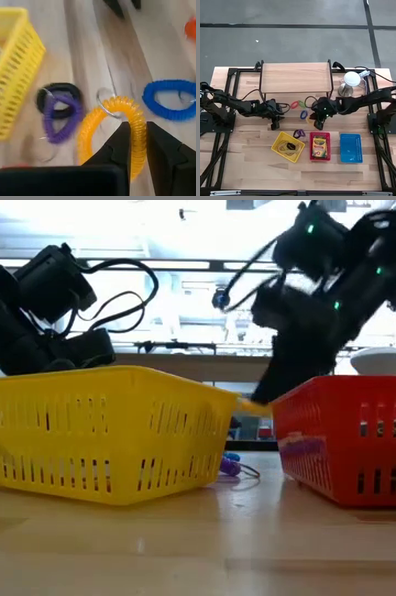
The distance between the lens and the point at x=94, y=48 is 0.231 m.
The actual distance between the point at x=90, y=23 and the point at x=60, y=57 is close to 0.063 m.
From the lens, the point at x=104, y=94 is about 0.201 m away.
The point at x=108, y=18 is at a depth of 0.242 m.
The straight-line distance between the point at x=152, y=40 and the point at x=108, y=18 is 0.075 m.
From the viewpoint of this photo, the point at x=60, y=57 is 0.245 m away.
